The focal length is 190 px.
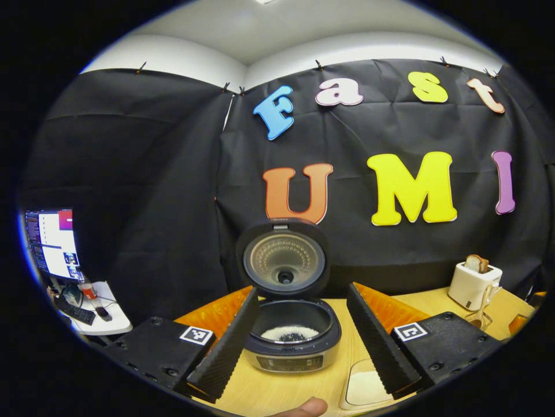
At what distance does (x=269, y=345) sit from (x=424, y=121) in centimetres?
90.7

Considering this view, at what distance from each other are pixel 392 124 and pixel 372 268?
0.631 m

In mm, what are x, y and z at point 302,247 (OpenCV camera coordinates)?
(50, 92, 374)

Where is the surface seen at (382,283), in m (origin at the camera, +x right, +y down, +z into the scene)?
(0.390, 0.330, 0.562)

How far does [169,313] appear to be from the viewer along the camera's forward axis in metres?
0.641

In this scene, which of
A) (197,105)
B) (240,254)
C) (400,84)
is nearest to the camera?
(240,254)

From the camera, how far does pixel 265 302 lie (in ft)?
1.315

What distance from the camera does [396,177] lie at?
20.67 inches

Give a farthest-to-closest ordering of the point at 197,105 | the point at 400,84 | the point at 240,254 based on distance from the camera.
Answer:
the point at 197,105
the point at 400,84
the point at 240,254

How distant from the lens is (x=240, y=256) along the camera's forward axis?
1.286 feet

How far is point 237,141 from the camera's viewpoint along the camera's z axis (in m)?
0.906

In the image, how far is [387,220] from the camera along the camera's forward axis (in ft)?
1.803

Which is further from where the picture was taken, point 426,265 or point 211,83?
point 211,83

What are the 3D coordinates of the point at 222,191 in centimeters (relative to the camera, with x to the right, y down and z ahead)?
(-27.5, -9.1, 87.6)

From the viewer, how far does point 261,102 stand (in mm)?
879

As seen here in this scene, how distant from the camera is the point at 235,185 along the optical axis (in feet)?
2.799

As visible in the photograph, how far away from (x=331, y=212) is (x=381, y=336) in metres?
0.616

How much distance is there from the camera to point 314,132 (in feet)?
2.374

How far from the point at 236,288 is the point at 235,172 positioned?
0.651m

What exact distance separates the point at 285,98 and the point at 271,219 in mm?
805

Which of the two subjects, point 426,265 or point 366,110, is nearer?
point 426,265

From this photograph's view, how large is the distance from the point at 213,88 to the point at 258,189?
0.833 metres
